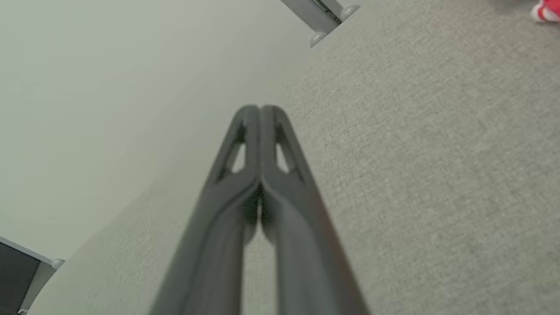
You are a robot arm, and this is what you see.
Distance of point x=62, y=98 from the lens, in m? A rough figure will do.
0.81 m.

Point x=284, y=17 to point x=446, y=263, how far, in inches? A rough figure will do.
23 in.

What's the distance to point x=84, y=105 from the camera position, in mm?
827 mm.

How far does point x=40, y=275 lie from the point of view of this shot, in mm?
2045 mm.

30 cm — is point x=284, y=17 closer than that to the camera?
No.

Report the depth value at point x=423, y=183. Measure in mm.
221 mm.

